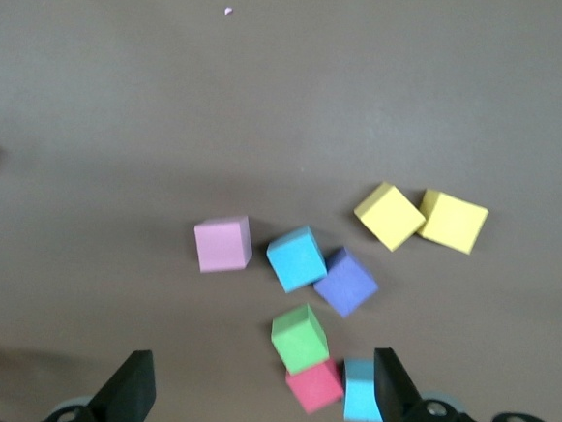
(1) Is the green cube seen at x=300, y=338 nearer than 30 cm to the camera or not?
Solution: No
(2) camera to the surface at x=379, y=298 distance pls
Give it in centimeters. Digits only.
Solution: 54.2
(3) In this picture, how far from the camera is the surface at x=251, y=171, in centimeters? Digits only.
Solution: 53.0
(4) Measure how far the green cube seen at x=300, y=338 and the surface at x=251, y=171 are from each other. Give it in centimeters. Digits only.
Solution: 23.7
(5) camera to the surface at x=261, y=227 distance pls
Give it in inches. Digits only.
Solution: 21.3
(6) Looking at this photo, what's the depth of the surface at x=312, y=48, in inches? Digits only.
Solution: 19.7
